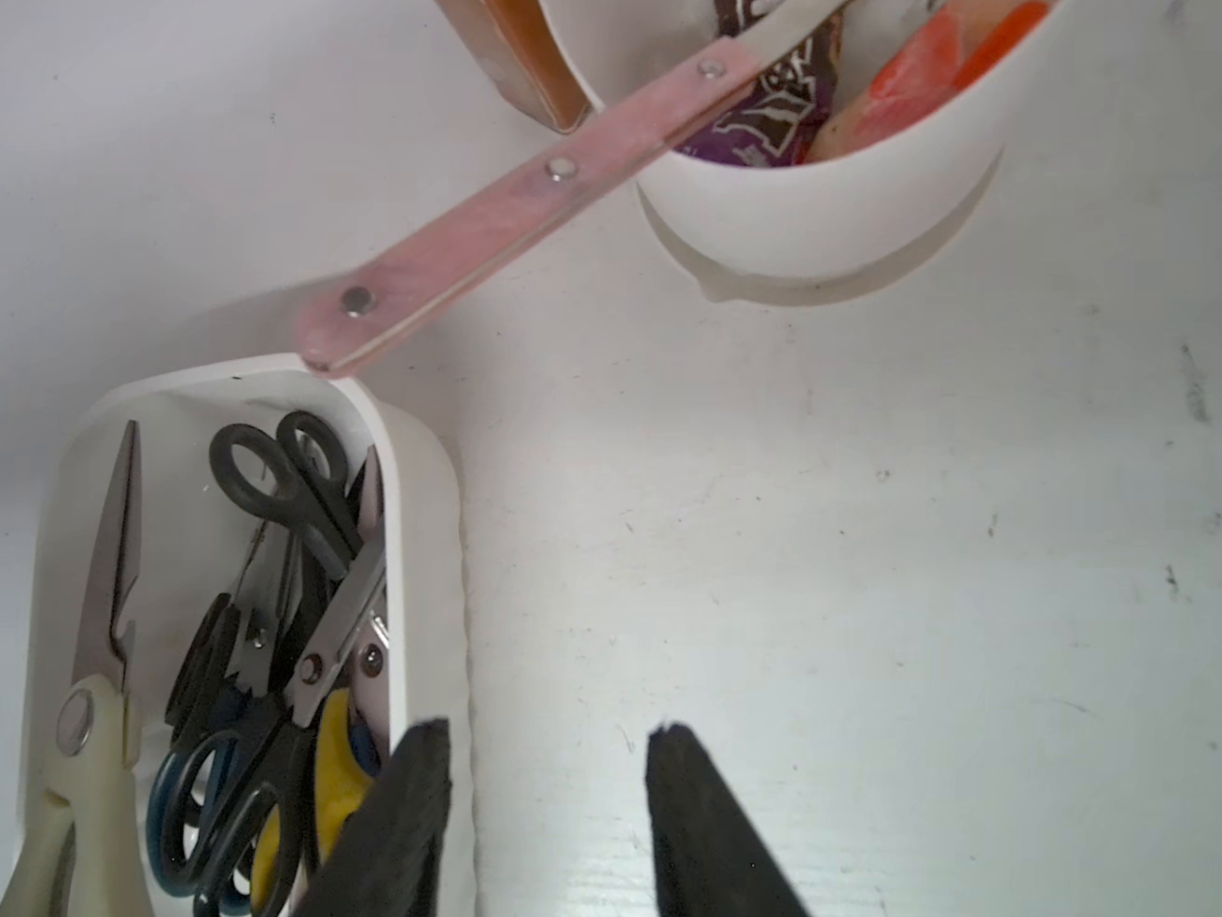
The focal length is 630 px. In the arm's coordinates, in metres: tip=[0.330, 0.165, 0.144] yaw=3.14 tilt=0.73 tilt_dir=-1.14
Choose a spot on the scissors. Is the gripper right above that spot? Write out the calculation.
Scissors: at (80, 848)
Where the gripper would land: (672, 631)
Error right in the picture ≈ -0.142 m
Error up in the picture ≈ -0.047 m
Picture right, in the arm's axes = (cos(yaw), sin(yaw)) = (cos(3.14), sin(3.14)) = (-1.000, 0.002)
Picture up, in the arm's axes = (-sin(yaw), cos(yaw)) = (-0.002, -1.000)
Move = error right × picture right + error up × picture up = -0.142 × (-1.000, 0.002) + (-0.047) × (-0.002, -1.000) = (0.142, 0.047) m
Goal = tip + move = (0.330, 0.165) + (0.142, 0.047) = (0.472, 0.212) m
Distance to move = √(0.142² + 0.047²) = 0.150 m
Lined up (within 0.02 m)? 0.150 ≥ 0.02, so no
